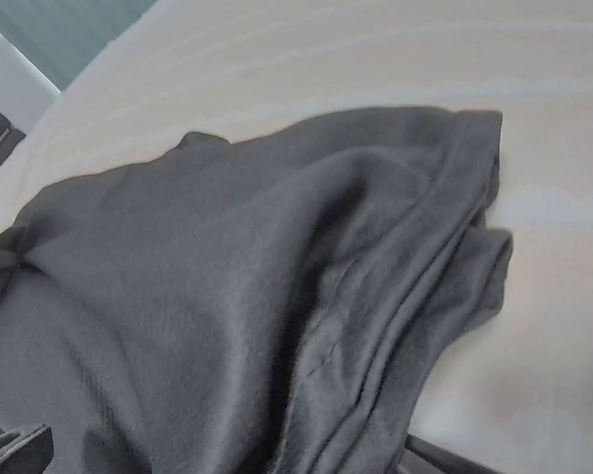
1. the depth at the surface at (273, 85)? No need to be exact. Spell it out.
Two hundred fourteen millimetres.
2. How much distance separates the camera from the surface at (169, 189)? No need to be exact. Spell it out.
One hundred thirty-eight millimetres.
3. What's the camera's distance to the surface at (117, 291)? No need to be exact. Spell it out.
One hundred two millimetres.
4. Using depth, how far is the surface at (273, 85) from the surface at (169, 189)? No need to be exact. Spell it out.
One hundred twenty-two millimetres.
